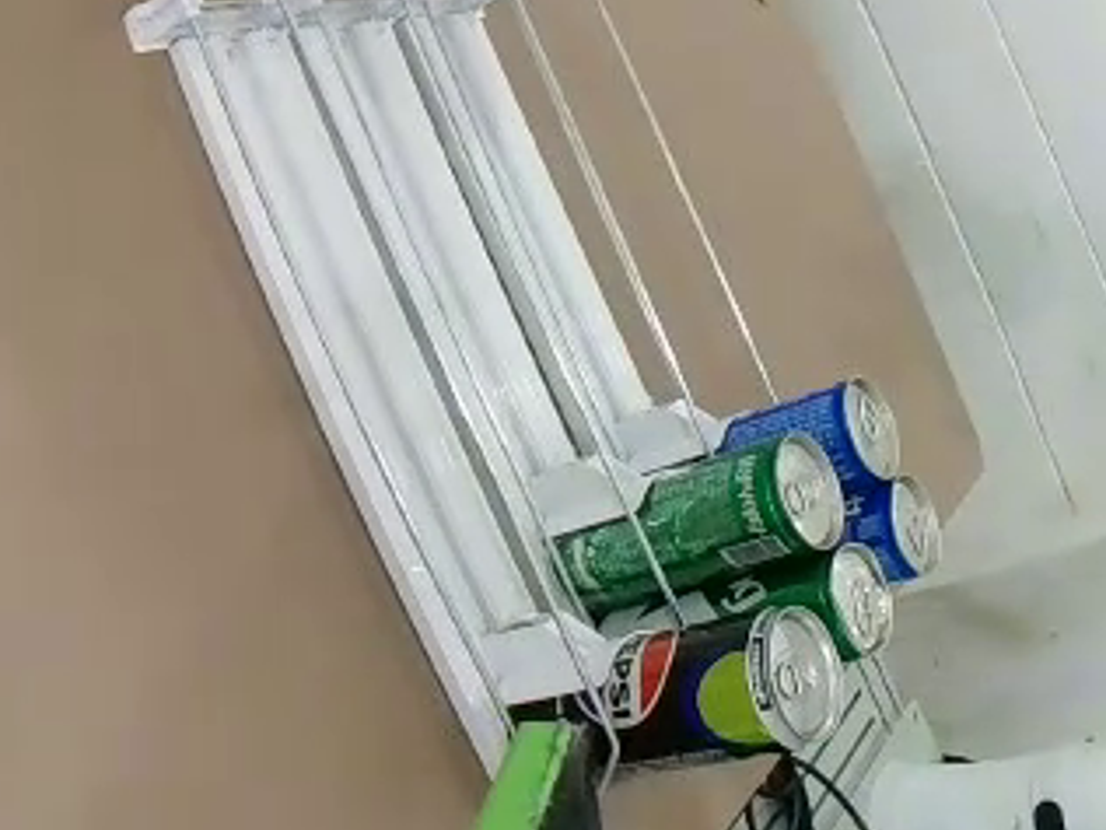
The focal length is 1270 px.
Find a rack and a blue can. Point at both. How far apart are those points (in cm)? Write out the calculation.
Rack: at (495, 422), depth ~ 57.3 cm
Blue can: at (894, 516), depth ~ 59.2 cm
Gap in the image plane ~ 19.0 cm
Depth gap = 59.2 - 57.3 = 1.9 cm
Total distance = sqrt(gap in the image plane**2 + depth gap**2) = sqrt(19.0**2 + 1.9**2) = 19.1 cm
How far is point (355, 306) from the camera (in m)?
0.523
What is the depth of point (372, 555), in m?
0.499
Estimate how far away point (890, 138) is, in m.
2.032
